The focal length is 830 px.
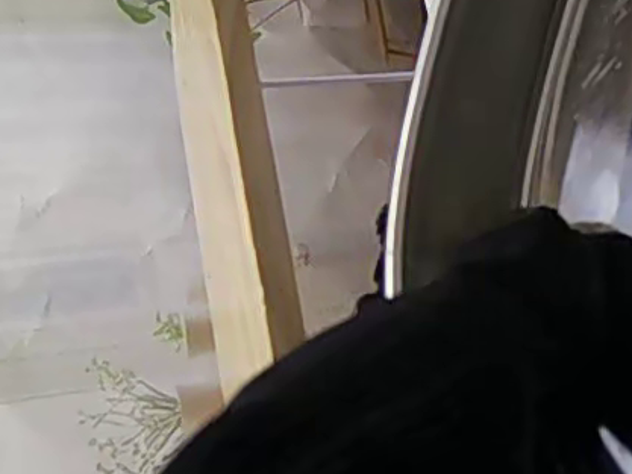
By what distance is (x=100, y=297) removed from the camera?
699 millimetres

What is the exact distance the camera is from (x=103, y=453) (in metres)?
0.657

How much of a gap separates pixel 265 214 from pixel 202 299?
545 millimetres

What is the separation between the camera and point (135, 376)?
682 mm

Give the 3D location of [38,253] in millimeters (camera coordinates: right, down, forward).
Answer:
(-199, 13, 702)

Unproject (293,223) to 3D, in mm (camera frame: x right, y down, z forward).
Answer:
(-15, -12, 755)

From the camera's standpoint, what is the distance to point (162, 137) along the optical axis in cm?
75.4

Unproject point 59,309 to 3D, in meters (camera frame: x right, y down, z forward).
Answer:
(-0.181, 0.055, 0.690)

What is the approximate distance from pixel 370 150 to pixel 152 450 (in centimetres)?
31.9

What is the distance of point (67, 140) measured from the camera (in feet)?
2.423

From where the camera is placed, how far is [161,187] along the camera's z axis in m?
0.739

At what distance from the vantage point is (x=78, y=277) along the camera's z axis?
70.1cm

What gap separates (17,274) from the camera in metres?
0.694

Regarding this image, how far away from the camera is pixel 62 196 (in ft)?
2.370
